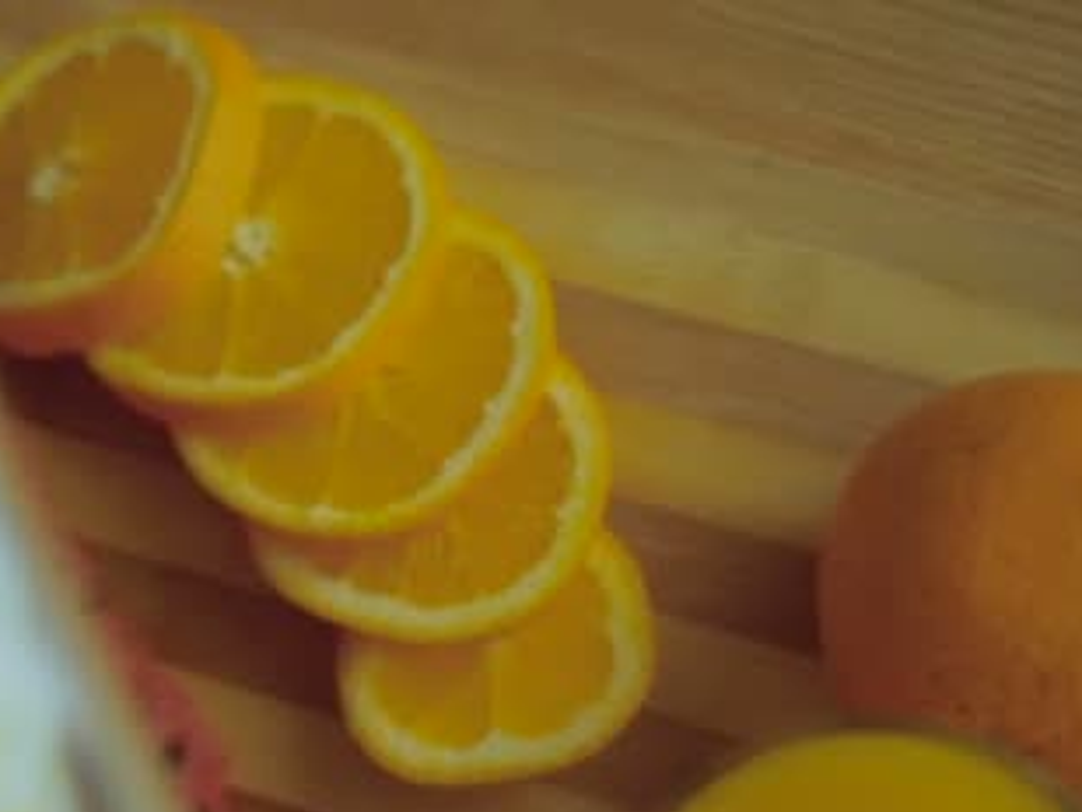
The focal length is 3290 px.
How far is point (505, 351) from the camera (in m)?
0.607
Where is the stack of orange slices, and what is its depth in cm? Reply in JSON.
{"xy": [320, 372], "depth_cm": 60.7}
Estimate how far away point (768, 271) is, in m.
0.627
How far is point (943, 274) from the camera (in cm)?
62.3
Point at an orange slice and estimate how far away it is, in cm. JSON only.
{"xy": [400, 407], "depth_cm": 61.7}
